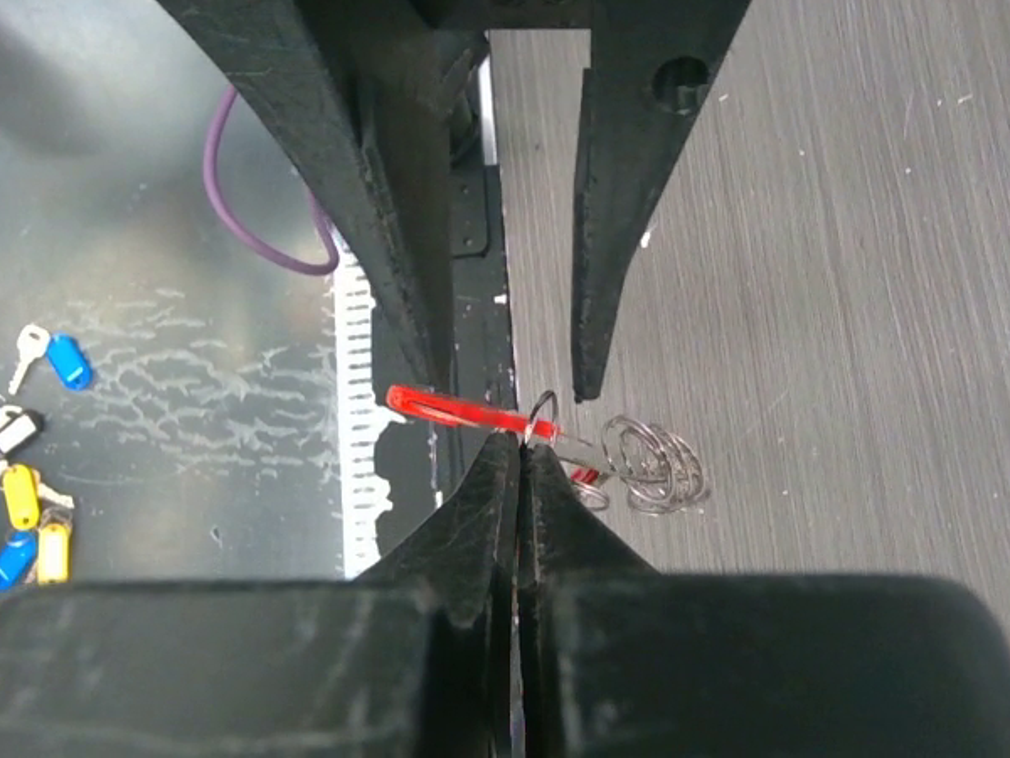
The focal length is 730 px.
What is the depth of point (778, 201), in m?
0.512
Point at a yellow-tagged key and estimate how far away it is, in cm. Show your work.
Location: (21, 484)
Edge pixels: (16, 465), (25, 530)
Size in pixels = √((25 - 16)² + (530 - 465)²) = 66 px
Physical size ≈ 4.8 cm
Distance from the camera = focal length · physical size / size in pixels = 730 · 4.8 / 66 = 53.1 cm
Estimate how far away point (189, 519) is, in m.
0.520
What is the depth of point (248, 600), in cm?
3.4
